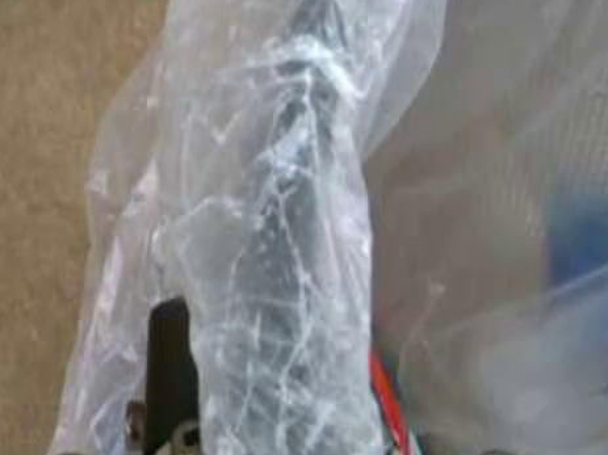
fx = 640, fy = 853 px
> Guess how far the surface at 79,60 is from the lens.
~23.1 inches
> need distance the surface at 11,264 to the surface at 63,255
~1.7 inches
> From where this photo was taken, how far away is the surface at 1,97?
~21.2 inches
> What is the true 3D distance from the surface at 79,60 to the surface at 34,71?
~1.7 inches
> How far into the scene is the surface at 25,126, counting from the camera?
~21.2 inches
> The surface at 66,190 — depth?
~20.8 inches
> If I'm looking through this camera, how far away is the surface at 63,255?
~19.9 inches
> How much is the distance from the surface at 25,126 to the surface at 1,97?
~1.2 inches
